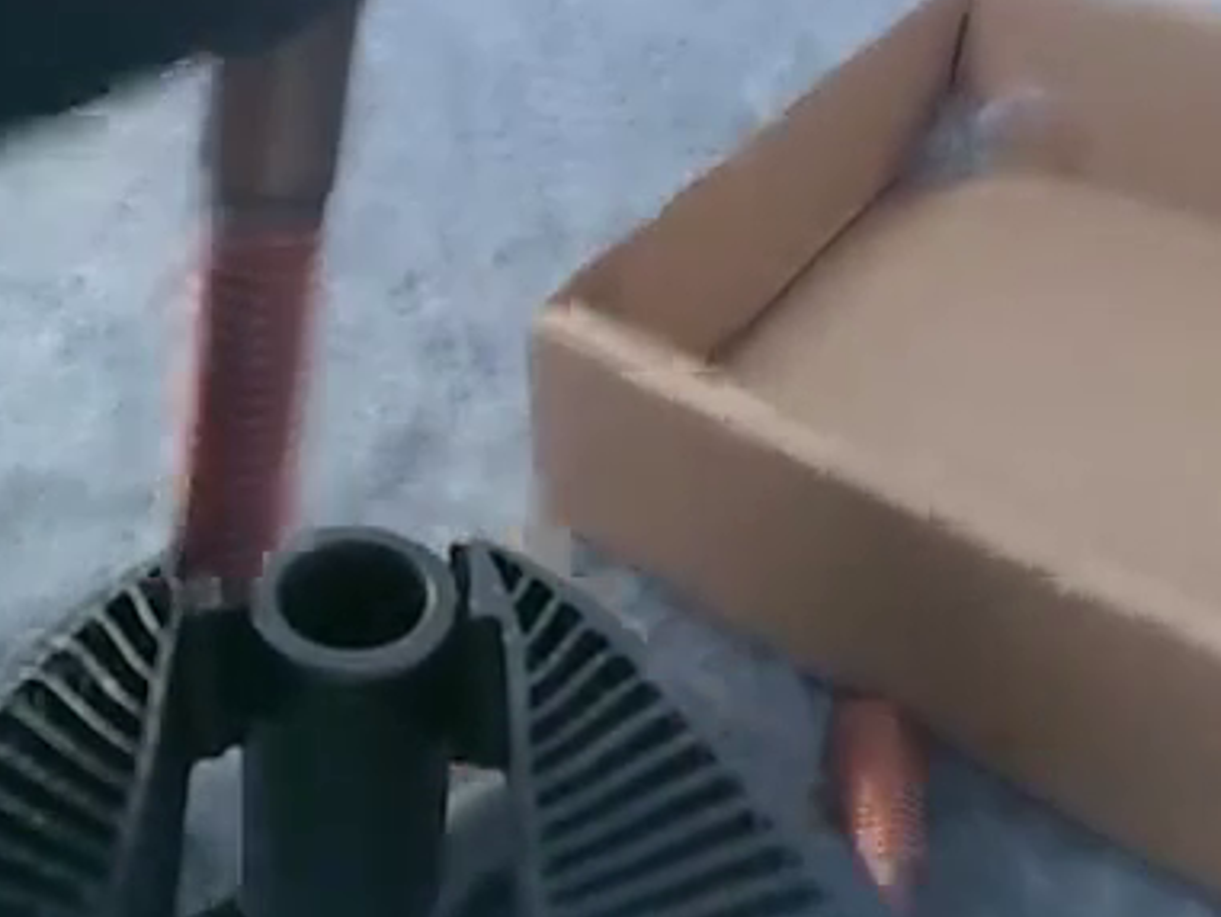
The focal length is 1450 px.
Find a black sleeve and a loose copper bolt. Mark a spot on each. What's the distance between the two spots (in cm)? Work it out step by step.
Black sleeve: at (347, 755), depth ≈ 11.8 cm
Loose copper bolt: at (873, 793), depth ≈ 17.1 cm
Offset across the image ≈ 6.4 cm
Depth offset = 17.1 - 11.8 = 5.3 cm
Straight-line distance = √(offset across the image² + depth offset²) = √(6.4² + 5.3²) = 8.3 cm
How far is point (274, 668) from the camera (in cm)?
11.6
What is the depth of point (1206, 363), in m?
0.237
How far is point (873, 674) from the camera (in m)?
0.186
